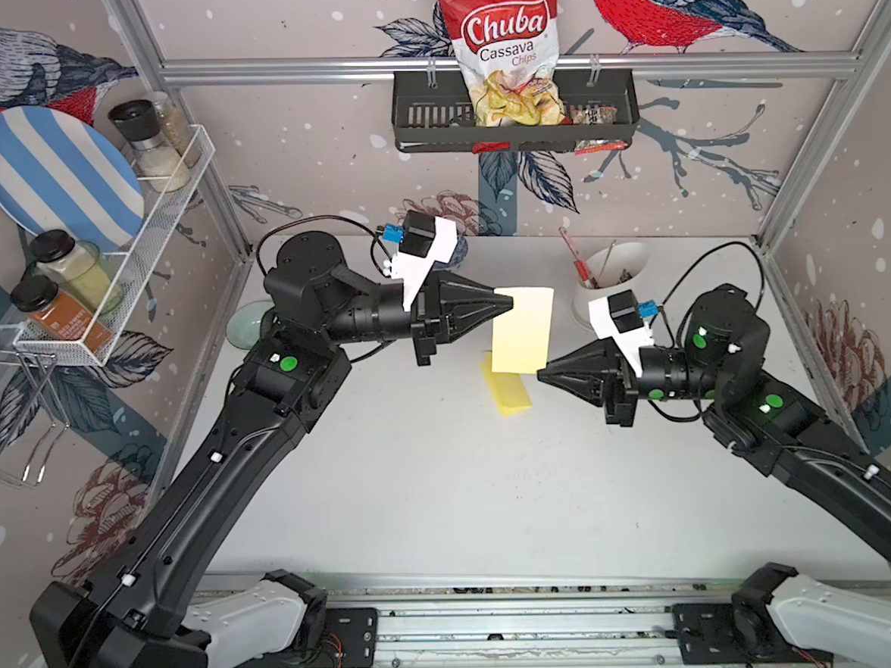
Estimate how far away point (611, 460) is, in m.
0.929
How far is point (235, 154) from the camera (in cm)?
109.6
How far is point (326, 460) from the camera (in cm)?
92.6
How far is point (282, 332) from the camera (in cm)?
53.9
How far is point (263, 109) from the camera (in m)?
1.042
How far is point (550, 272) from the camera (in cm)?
115.6
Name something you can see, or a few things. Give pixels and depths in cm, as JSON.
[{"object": "black cap salt shaker", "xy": [164, 173], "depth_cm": 84.7}]
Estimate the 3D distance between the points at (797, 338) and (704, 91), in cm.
52.0
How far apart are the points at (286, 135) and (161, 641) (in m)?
0.901
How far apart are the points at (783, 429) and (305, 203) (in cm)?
101.0
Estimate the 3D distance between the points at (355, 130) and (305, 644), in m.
0.850
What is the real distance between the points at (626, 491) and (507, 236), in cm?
62.3
